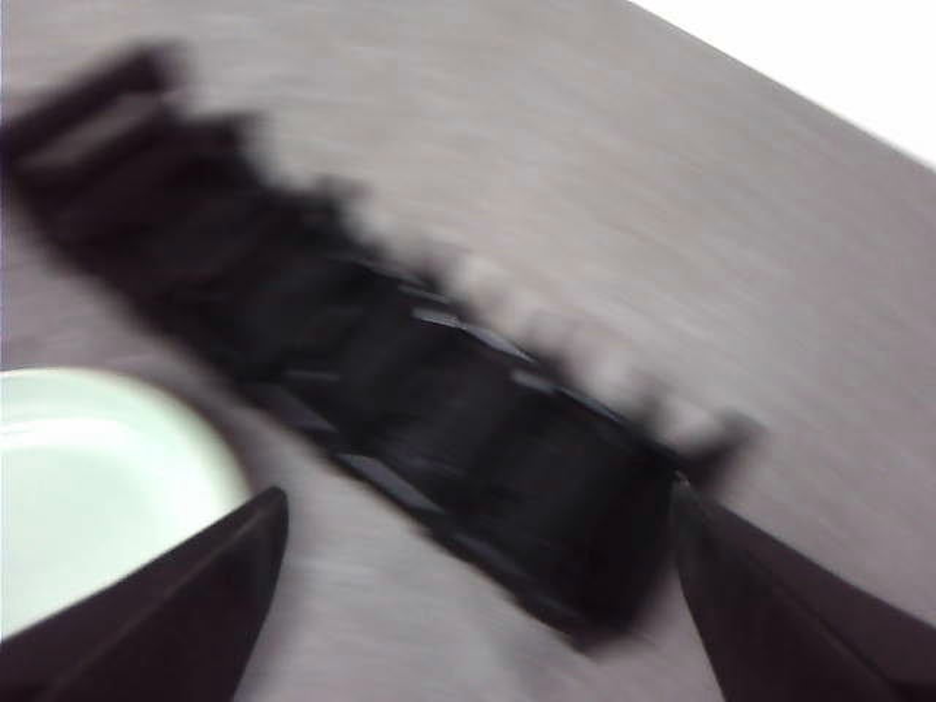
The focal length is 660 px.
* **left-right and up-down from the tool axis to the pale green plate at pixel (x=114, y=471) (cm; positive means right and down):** [-18, 10]
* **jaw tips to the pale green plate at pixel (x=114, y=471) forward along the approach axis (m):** 0.18
